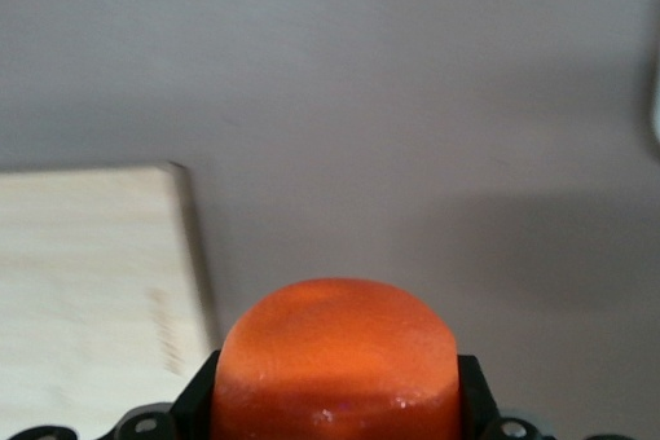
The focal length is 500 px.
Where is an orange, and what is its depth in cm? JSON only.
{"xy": [335, 413], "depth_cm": 12.1}
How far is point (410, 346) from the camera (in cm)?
13.4
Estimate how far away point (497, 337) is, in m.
0.334
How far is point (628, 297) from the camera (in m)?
0.315
